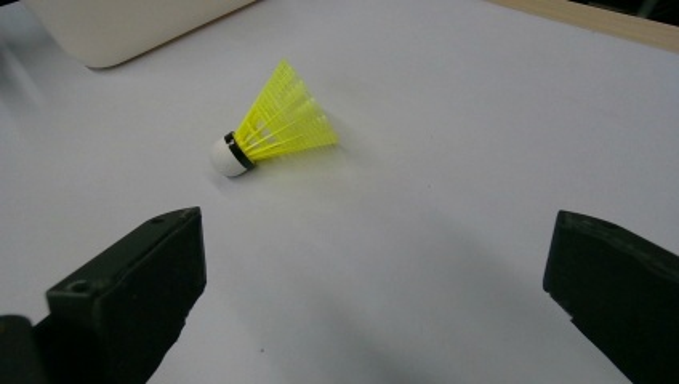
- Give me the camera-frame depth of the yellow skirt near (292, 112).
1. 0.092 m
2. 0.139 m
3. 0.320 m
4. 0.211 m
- 4. 0.211 m
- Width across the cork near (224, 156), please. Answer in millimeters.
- 22 mm
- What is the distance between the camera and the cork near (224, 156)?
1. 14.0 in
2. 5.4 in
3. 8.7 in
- 3. 8.7 in
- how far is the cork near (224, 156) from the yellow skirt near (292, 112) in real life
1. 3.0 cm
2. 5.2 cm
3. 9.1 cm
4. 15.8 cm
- 2. 5.2 cm
